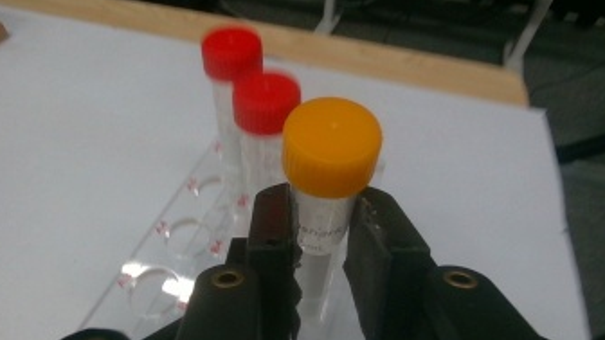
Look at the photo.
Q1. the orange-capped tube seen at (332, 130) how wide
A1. Roughly 15 mm

